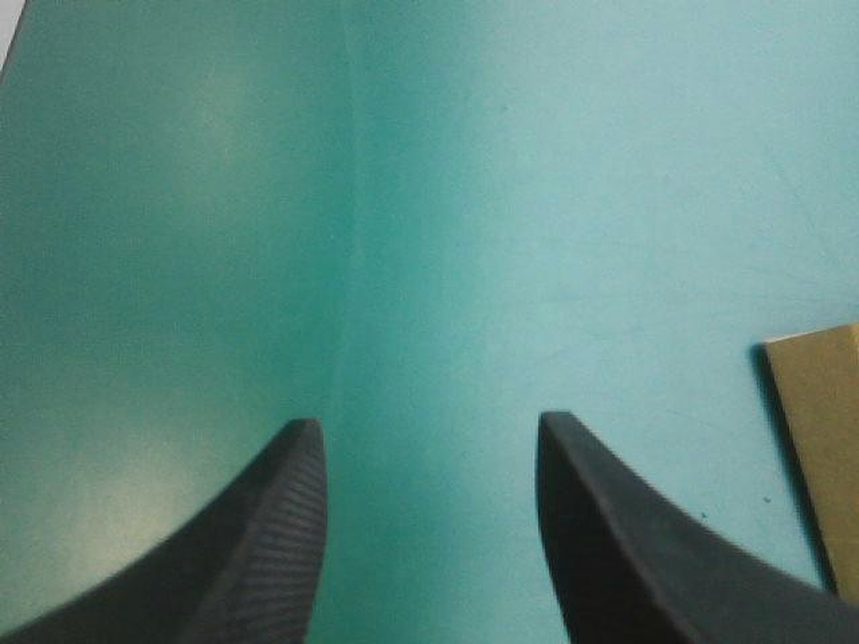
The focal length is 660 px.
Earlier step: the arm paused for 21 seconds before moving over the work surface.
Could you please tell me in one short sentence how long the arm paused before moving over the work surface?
The arm paused for 21 seconds.
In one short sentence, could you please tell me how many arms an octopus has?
An octopus has eight arms.
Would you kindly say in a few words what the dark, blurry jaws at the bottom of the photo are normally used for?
Gripping and holding objects
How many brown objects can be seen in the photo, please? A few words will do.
Just one
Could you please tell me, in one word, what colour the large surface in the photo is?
Teal
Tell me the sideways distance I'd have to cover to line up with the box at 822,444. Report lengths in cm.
16.7cm to the right.
